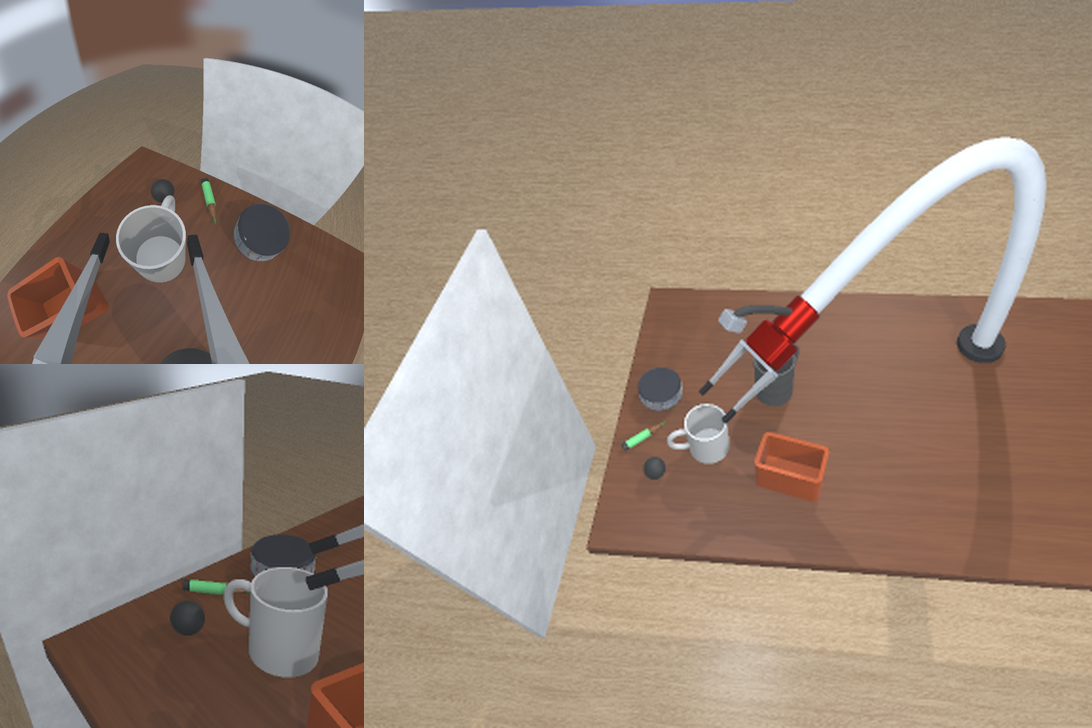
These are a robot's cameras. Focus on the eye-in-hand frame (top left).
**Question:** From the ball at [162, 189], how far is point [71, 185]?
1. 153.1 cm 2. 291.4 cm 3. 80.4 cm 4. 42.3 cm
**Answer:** 1

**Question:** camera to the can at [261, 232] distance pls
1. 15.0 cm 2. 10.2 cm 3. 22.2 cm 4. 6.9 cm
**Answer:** 3

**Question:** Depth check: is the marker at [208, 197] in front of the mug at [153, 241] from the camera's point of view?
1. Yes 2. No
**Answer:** 2

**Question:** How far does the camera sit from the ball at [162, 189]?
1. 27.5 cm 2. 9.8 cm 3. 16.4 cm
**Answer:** 1

